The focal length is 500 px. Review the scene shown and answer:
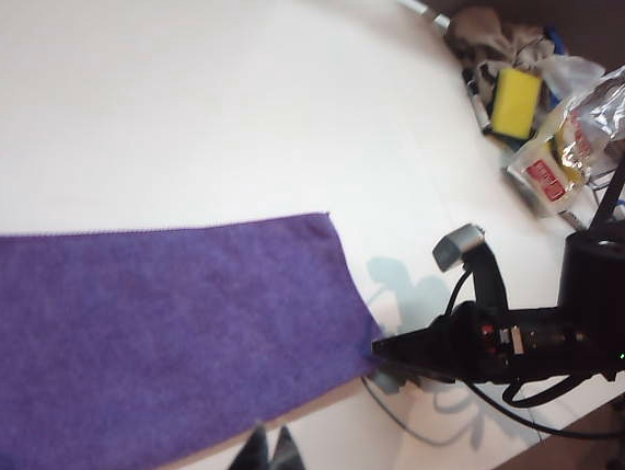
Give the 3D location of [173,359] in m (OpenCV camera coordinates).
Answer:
(-0.086, 0.078, 0.308)

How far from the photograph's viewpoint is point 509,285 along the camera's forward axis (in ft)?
2.16

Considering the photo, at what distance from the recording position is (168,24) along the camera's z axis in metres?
0.46

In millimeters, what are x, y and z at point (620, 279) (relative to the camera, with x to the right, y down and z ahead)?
(222, 32, 357)

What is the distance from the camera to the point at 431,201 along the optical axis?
2.058 feet

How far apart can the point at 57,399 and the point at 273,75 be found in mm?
385

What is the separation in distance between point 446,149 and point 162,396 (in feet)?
1.82

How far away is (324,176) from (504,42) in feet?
1.81

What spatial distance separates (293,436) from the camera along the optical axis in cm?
35.2

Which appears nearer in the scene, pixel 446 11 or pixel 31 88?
pixel 31 88

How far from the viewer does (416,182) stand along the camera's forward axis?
624 mm

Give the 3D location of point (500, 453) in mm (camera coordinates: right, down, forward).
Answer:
(187, 217, 490)

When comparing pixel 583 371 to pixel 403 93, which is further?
pixel 403 93

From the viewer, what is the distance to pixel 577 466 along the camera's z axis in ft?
6.33

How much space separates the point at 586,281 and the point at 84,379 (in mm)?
349

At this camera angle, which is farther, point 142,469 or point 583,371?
point 583,371

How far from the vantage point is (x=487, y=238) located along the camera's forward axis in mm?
678

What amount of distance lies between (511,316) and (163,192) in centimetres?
28.3

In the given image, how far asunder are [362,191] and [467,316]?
20.9 centimetres

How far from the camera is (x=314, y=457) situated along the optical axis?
0.35m

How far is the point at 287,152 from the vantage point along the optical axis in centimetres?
48.9

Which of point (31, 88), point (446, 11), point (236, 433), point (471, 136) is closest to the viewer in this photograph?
point (236, 433)

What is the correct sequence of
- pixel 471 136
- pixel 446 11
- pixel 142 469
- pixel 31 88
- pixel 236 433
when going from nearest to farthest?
pixel 142 469 < pixel 236 433 < pixel 31 88 < pixel 471 136 < pixel 446 11
